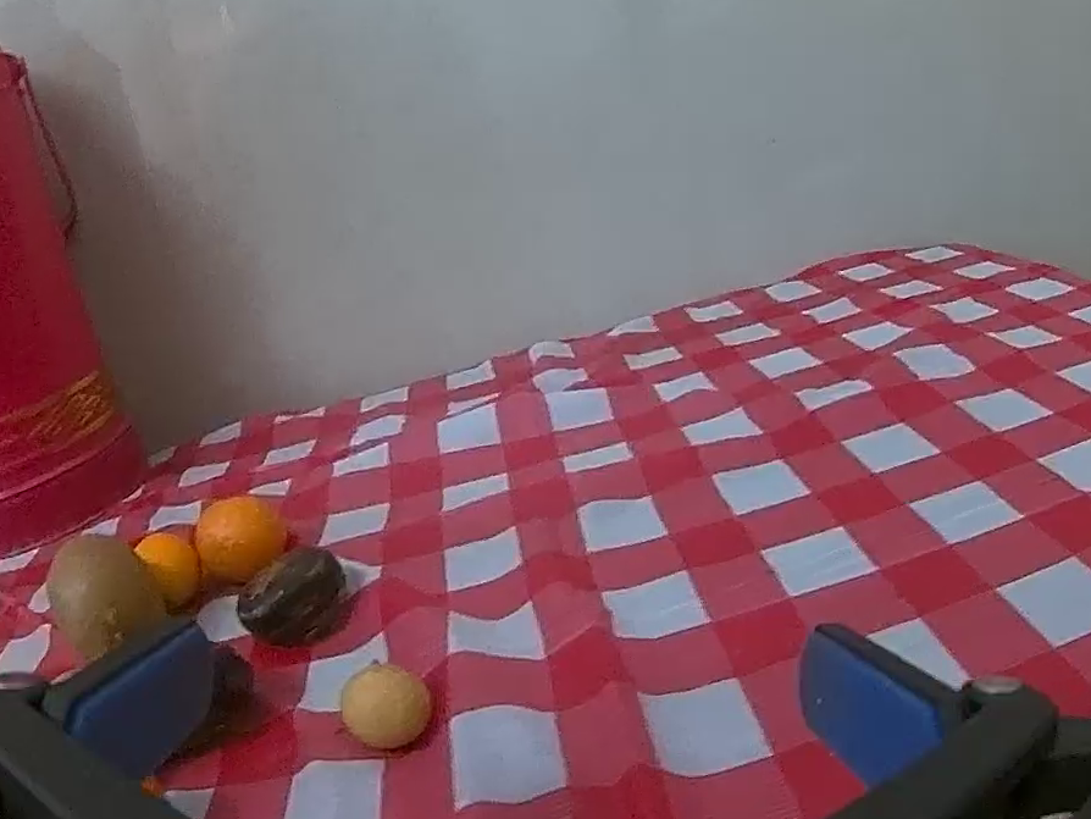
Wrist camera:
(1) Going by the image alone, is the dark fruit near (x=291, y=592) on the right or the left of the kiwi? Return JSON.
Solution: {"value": "right"}
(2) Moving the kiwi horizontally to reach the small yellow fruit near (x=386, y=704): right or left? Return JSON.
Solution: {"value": "right"}
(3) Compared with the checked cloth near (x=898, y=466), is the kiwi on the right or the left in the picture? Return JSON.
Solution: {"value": "left"}
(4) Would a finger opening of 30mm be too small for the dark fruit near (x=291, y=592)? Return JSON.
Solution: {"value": true}
